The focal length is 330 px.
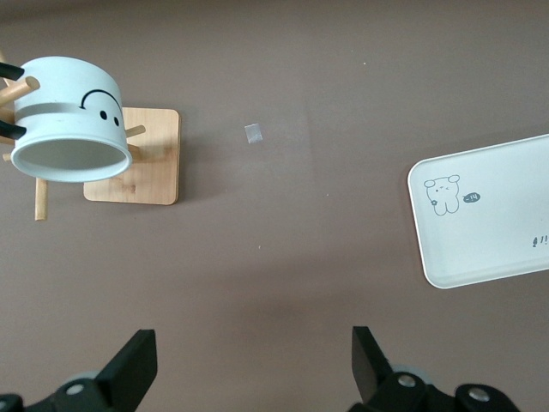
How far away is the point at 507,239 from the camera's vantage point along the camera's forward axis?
549 millimetres

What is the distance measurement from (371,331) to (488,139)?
37.5 cm

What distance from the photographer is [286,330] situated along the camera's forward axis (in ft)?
1.872

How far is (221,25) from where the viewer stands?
1.807 feet

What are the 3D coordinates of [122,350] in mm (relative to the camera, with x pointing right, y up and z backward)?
(-60, -55, -129)

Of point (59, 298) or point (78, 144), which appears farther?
point (59, 298)

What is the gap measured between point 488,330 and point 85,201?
72.6 centimetres

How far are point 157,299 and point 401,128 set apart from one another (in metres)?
0.507

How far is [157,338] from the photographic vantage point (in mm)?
580

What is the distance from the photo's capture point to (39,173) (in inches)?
12.33

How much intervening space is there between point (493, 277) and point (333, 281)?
0.880 ft

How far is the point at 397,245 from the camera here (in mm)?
557

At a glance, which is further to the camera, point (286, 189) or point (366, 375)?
point (286, 189)

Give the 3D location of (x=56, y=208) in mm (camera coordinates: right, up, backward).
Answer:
(-386, 3, -576)

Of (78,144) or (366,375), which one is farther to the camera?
(78,144)

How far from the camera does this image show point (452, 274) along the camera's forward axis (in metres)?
0.554

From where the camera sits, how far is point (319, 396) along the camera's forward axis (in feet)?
1.881

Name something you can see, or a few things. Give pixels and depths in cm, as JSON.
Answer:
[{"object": "tray", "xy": [489, 223], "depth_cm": 54.9}, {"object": "cup", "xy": [69, 120], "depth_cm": 27.4}, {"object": "small pale scrap", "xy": [253, 133], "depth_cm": 55.8}]
